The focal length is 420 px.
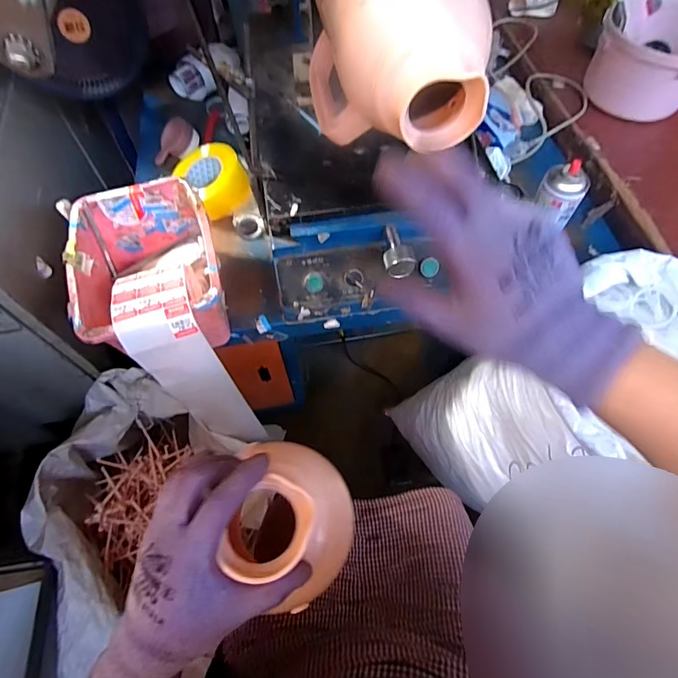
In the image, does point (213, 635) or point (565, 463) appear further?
point (565, 463)

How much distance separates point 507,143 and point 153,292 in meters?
0.636

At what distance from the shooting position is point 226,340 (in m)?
0.624

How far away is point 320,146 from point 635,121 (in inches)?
25.68

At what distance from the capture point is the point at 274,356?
0.812 metres

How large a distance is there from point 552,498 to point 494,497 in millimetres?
125

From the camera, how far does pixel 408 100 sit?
342 millimetres

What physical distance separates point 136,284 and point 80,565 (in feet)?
1.466

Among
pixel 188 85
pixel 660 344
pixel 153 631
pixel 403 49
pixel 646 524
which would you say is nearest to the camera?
pixel 153 631

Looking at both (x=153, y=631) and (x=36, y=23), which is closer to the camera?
(x=36, y=23)

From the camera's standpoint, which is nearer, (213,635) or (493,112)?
(213,635)

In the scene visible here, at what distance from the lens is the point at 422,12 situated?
1.079 feet

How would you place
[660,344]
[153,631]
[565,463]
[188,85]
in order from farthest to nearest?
[188,85] → [660,344] → [565,463] → [153,631]

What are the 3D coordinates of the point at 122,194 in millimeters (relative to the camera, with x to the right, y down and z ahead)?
(-301, -201, 580)

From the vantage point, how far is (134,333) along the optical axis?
1.624 ft

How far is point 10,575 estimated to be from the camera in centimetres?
65.5

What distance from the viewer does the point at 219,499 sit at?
28.3 centimetres

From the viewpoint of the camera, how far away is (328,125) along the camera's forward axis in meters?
0.460

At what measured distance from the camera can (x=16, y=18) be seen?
22.0cm

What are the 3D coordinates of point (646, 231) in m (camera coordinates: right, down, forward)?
(0.514, -0.179, 0.697)

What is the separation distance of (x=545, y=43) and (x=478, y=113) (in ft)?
3.028

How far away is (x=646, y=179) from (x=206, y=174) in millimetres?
794

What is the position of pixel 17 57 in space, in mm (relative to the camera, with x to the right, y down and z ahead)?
(-175, -153, 226)
